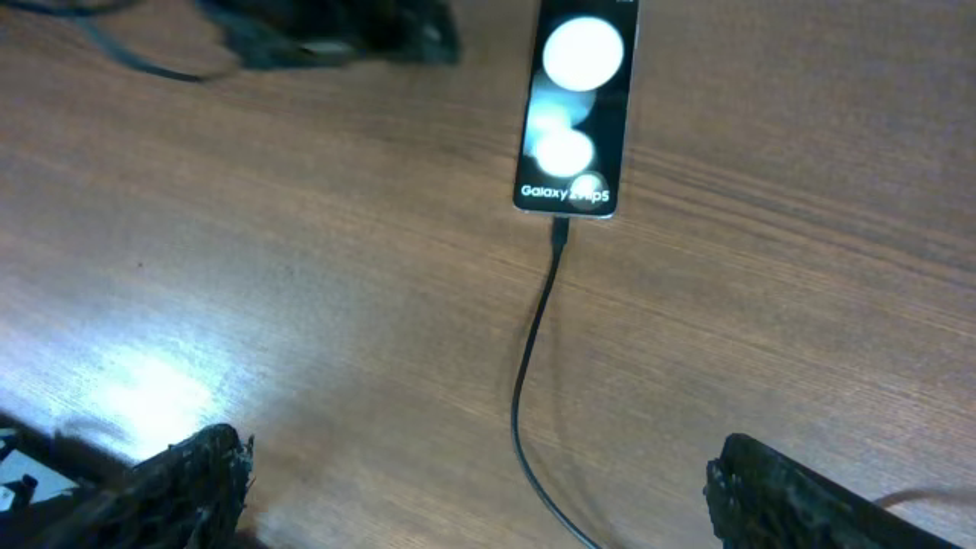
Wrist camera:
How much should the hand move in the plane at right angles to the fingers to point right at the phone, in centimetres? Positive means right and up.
(6.1, 2.0)

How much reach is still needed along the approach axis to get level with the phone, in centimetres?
28.4

